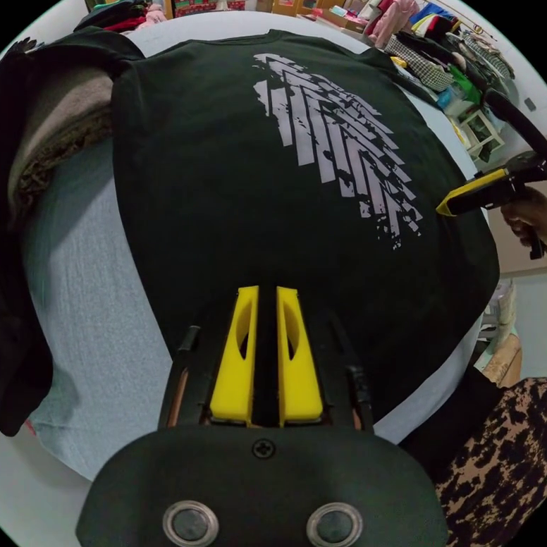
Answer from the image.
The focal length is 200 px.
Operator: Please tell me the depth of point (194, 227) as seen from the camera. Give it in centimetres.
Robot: 16.7 centimetres.
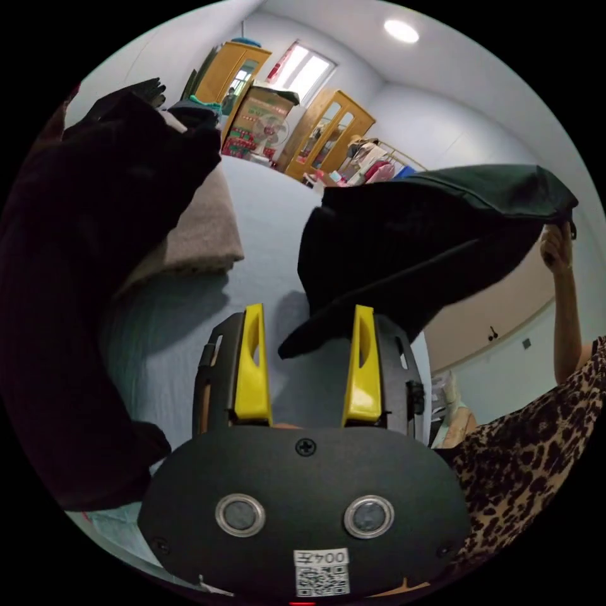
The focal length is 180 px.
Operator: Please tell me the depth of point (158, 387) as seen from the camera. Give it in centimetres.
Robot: 16.3 centimetres.
